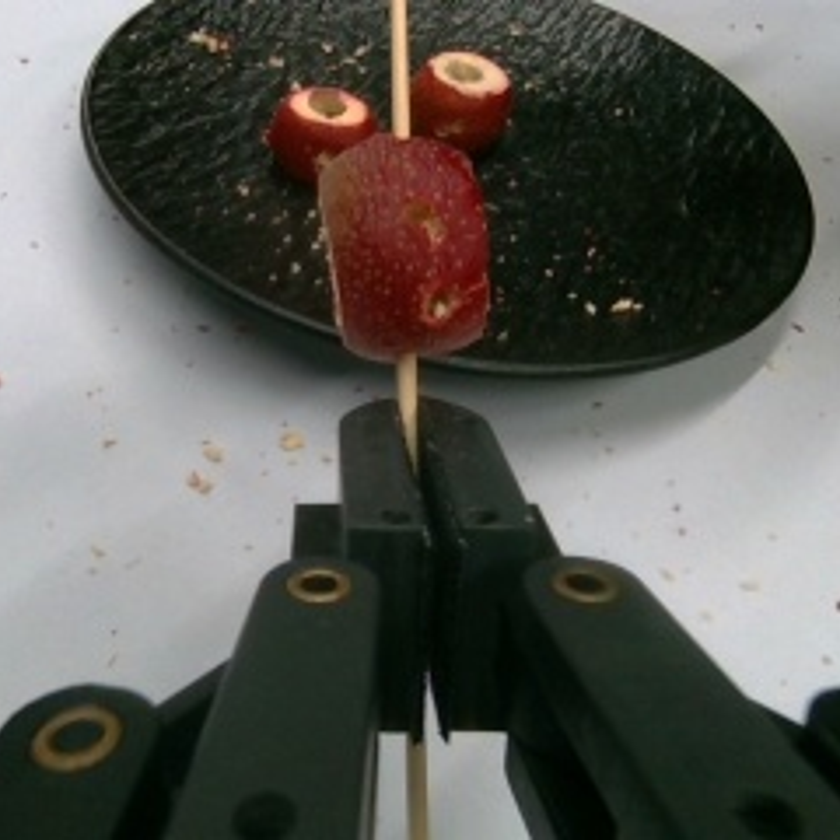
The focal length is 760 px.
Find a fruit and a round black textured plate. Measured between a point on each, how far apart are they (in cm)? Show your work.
Fruit: pixel (397, 187), depth: about 8.0 cm
Round black textured plate: pixel (645, 190), depth: about 22.7 cm
Gap across the image: about 9.8 cm
Depth gap = 22.7 - 8.0 = 14.7 cm
Straight-line distance = sqrt(gap across the image^2 + depth gap^2) = sqrt(9.8^2 + 14.7^2) = 17.7 cm
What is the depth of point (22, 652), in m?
0.14
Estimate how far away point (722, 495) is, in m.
0.17
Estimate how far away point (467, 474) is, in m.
0.08
